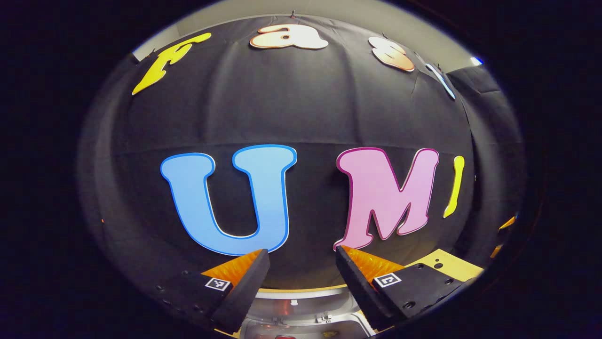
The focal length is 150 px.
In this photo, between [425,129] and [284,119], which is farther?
[425,129]

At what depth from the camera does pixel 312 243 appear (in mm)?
332

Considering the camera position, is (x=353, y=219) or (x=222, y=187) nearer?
(x=222, y=187)

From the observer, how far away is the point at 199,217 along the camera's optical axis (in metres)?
0.274

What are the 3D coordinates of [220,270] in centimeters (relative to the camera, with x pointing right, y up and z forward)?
(-6.2, -8.4, 8.0)

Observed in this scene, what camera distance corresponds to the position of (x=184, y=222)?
0.271 metres

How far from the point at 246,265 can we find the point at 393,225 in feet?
1.360

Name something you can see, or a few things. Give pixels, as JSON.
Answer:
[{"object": "bin", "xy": [284, 332]}]

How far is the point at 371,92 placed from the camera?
30.0 centimetres

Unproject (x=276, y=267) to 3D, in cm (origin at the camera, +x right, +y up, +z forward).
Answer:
(-6.8, -29.6, 33.7)

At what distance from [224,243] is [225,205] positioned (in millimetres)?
121

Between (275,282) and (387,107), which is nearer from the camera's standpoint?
(387,107)

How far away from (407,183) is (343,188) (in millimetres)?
200

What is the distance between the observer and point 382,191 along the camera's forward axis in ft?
1.067

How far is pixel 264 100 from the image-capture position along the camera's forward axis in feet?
0.887

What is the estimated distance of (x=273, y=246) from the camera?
0.317 metres

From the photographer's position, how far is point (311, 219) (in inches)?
12.53

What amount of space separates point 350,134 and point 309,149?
10.1cm
